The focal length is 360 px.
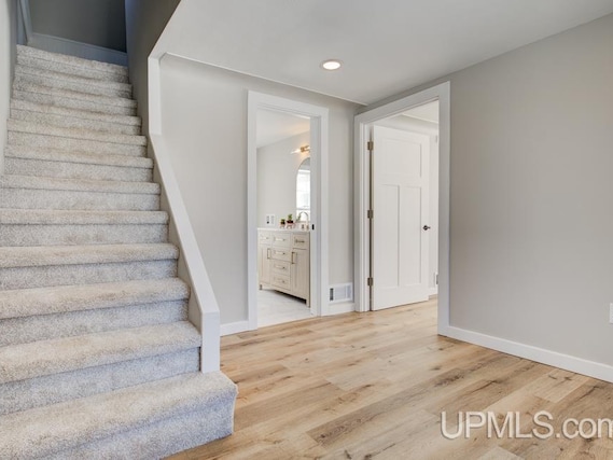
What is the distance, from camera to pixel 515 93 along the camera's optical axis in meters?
2.56

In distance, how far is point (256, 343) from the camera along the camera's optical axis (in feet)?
9.07

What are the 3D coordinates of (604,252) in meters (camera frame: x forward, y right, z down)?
(2.17, 1.74, 0.13)

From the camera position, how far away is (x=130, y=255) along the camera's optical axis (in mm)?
1908

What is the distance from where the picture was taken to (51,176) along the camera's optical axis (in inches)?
87.4

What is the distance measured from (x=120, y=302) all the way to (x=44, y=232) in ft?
2.19

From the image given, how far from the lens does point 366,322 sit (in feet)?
11.0

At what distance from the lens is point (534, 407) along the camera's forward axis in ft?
6.13

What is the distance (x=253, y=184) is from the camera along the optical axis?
10.1 feet

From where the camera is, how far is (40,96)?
8.66 feet

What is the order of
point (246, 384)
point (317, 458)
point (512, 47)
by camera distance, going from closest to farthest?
point (317, 458), point (246, 384), point (512, 47)

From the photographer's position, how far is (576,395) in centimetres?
200

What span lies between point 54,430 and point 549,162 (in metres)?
2.94

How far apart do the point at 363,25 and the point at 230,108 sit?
1272 mm

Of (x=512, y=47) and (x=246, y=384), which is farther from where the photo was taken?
(x=512, y=47)

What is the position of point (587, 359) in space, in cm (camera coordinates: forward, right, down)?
(226, 171, 79)

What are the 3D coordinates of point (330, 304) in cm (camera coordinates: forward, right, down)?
(364, 23, 75)

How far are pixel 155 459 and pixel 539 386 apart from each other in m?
2.05

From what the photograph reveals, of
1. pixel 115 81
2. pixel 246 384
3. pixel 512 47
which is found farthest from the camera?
pixel 115 81

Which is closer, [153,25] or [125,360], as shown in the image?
[125,360]

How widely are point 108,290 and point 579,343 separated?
2747 mm

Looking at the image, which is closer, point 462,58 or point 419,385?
point 419,385

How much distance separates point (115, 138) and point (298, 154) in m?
3.11
